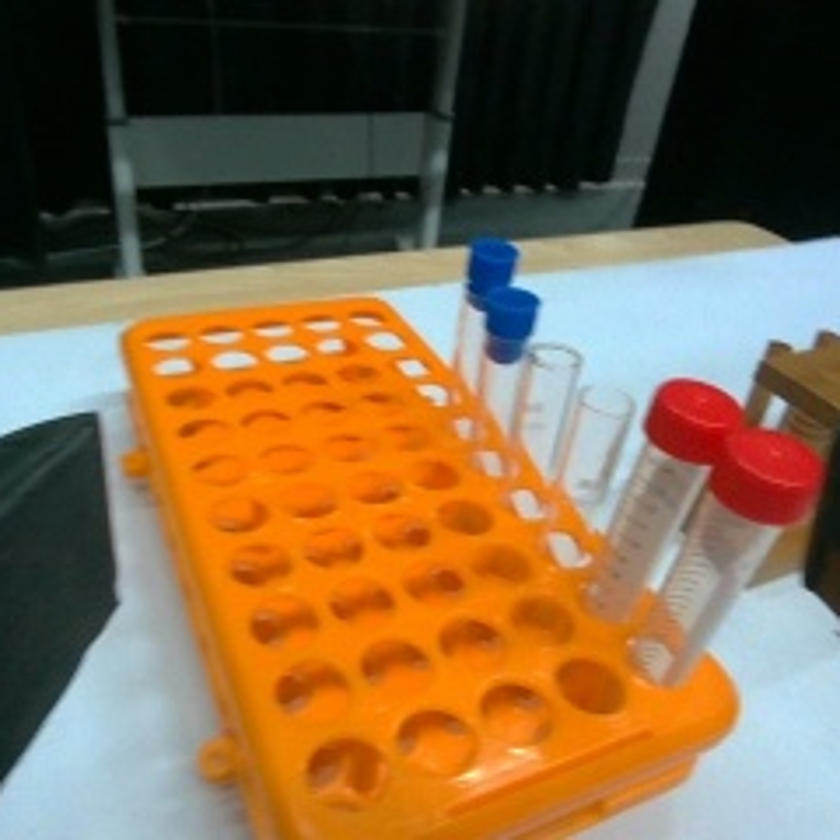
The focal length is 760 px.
(1) Can I get the width of the red cap seen at x=694, y=414? Use a full sentence.
Solution: A grasp on the red cap seen at x=694, y=414 requires a jaw opening of about 1.7 centimeters.
(2) The blue cap seen at x=495, y=253 is how far from the camera? Use a full sentence.
Solution: The blue cap seen at x=495, y=253 appears at a camera distance of 24.3 centimeters.
